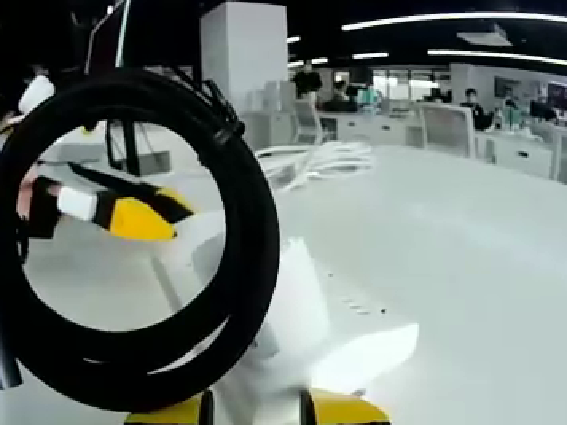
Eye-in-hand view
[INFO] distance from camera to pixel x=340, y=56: 522.4 cm.
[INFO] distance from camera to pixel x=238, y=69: 432.0 cm.
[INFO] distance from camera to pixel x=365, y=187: 49.9 cm.
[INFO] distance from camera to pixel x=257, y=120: 431.7 cm.
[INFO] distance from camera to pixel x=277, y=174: 51.8 cm.
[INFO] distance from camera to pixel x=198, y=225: 27.3 cm.
